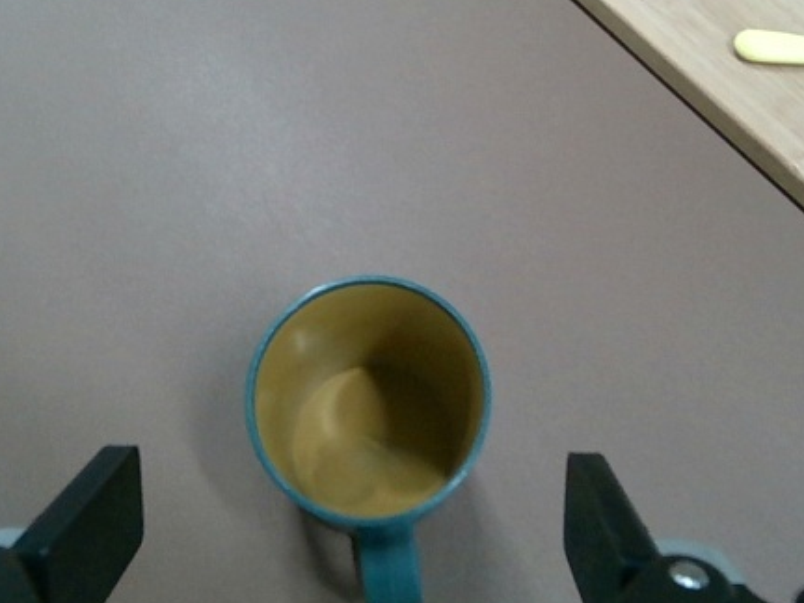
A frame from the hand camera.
Straight-line range from the fingertips to the cup: 16.9 centimetres.
